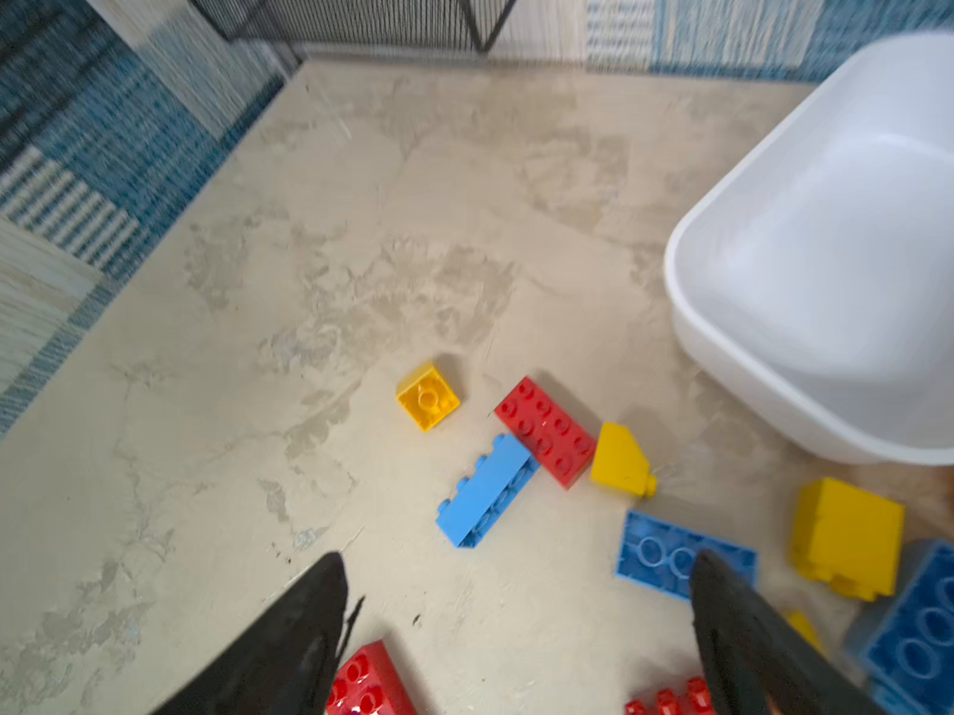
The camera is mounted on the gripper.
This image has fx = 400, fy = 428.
To bring the square yellow brick near (848,525) to the middle of the view, should the image content be dragged left or right?
Answer: left
To slide the square yellow brick near (848,525) away from the red lego near (542,425), which way should I push it, left or right, from the camera's view?
Answer: right
After mirroring the image horizontally, which of the two has the larger x coordinate, the red lego near (542,425) or the blue lego near (923,639)?
Answer: the red lego
